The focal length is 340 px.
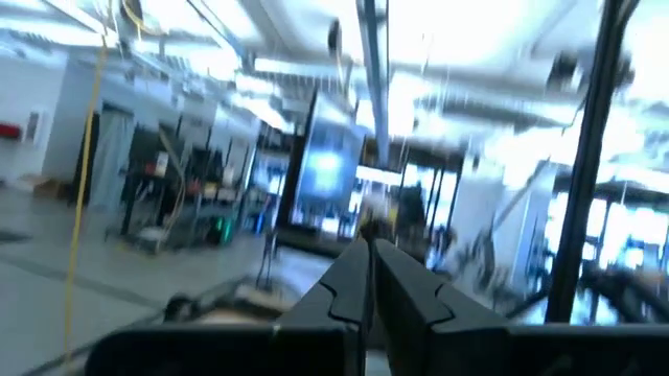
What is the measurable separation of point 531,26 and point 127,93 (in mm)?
5048

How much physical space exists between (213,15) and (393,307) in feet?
14.32

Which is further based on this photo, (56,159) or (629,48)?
(56,159)

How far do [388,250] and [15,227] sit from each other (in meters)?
5.16

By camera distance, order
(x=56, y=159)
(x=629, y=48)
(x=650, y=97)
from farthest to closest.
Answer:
1. (x=56, y=159)
2. (x=650, y=97)
3. (x=629, y=48)

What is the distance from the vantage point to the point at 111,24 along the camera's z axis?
406.7 centimetres

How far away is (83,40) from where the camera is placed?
444.1 cm

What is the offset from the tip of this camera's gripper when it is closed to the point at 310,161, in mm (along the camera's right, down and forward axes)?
(-116, -140, 1253)

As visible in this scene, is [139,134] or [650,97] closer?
[650,97]

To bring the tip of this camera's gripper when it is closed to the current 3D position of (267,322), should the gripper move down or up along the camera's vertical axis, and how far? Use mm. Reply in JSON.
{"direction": "down", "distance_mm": 283}

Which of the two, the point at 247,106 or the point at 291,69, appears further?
the point at 247,106

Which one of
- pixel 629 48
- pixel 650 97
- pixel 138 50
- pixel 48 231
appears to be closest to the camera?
pixel 629 48

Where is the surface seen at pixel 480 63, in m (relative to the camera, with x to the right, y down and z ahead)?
(1.514, -1.361, 3.561)

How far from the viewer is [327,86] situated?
14.852ft

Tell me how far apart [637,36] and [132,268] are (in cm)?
512.2

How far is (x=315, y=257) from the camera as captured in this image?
4.262 ft

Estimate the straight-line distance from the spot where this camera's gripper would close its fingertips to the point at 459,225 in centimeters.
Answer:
449.8

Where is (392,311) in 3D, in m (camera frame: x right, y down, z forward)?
(0.013, 0.029, 0.083)

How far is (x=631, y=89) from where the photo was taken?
3261 mm

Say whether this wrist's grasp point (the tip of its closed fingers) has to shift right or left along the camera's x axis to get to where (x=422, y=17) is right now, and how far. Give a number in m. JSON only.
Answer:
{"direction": "right", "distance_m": 0.783}

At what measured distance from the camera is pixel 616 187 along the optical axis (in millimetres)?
3627

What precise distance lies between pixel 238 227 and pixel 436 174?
2.94 meters

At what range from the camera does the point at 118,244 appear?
4136mm

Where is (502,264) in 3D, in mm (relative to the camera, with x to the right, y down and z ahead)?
(1947, 865, 3976)

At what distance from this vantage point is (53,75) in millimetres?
5002

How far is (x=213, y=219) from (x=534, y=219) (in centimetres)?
423.3

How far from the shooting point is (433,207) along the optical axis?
4.46m
